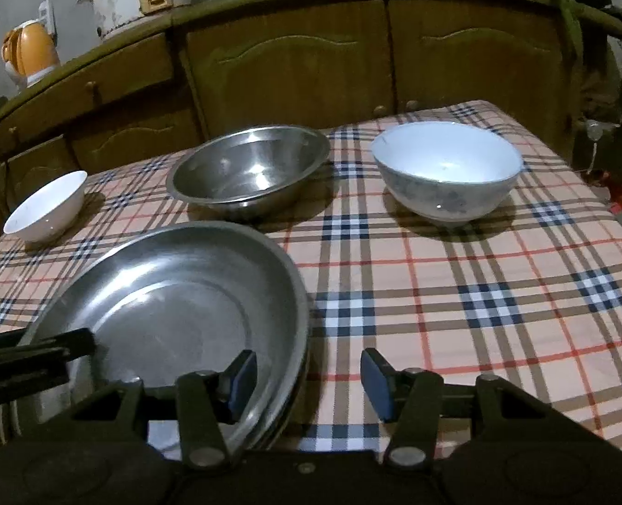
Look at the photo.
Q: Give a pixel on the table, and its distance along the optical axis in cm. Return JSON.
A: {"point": [512, 301], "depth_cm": 20.7}
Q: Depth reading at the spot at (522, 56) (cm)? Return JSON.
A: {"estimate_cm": 46.7}
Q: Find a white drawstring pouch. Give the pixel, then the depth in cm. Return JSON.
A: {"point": null, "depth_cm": null}
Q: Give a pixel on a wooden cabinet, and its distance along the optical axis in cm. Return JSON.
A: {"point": [286, 66], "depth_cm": 55.7}
